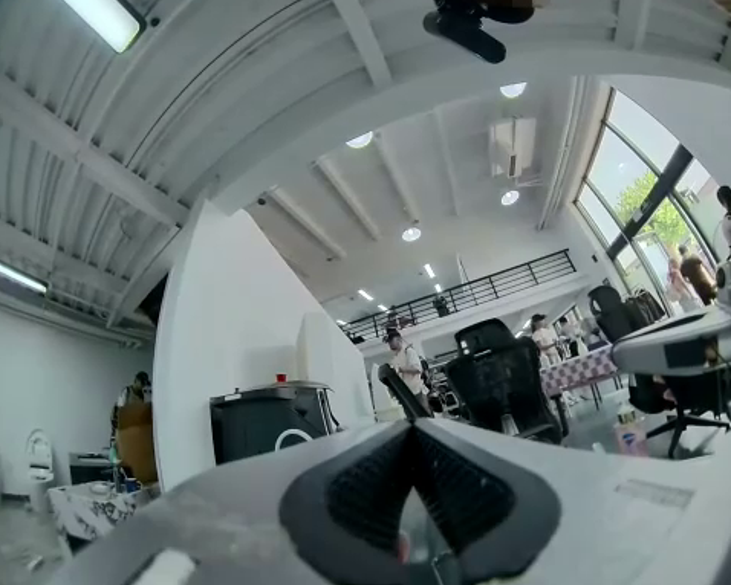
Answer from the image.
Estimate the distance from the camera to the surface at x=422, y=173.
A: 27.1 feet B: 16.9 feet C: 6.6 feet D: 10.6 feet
B
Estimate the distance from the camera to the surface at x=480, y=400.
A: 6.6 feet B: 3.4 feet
B
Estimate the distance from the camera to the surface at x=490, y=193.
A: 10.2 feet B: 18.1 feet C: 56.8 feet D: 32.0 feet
B
